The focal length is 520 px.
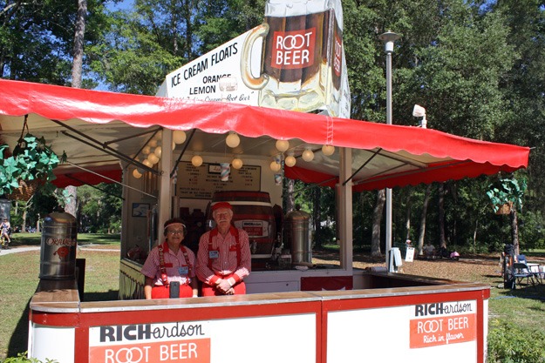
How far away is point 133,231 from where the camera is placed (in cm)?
928

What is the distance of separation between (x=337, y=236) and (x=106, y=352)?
4.29m

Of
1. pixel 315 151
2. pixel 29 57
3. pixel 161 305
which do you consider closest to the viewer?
pixel 161 305

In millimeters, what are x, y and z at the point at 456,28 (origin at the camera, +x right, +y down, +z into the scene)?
(7261, -6056, 20594)

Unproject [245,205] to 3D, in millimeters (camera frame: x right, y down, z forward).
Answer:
(-360, 314, 6949)

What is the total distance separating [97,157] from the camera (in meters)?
8.98

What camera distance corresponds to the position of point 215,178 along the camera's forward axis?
834 centimetres

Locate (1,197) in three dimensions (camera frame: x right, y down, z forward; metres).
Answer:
(-2.26, 0.13, 4.34)

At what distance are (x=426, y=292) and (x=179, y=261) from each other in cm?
235

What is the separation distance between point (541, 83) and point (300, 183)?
16362 millimetres

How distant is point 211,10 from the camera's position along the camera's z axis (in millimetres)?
30109

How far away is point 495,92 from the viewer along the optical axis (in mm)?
20031

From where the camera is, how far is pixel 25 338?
776 cm

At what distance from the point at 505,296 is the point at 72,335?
1244 centimetres

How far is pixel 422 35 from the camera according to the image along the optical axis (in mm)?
22500

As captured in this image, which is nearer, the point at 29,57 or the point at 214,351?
the point at 214,351

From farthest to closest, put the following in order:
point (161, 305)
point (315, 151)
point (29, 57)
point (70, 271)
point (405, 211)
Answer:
point (405, 211) > point (29, 57) > point (315, 151) > point (70, 271) > point (161, 305)

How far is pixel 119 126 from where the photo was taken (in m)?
5.95

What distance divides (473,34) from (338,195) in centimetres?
1631

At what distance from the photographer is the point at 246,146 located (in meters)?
7.75

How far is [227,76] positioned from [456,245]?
32.5 m

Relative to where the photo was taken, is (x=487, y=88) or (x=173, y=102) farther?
(x=487, y=88)

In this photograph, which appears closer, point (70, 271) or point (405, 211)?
point (70, 271)
